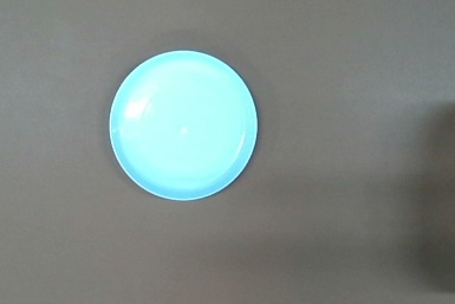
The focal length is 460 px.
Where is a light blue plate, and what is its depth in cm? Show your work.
Location: (183, 128)
Edge pixels: (183, 51), (183, 199)
Size in the image = 199 - 51 = 148 px
True size ≈ 18.5 cm
Distance = focal length · true size / size in the image = 460 · 18.5 / 148 = 57.5 cm
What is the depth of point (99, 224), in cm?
61.0
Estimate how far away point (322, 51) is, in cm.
58.1
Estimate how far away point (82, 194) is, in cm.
60.4
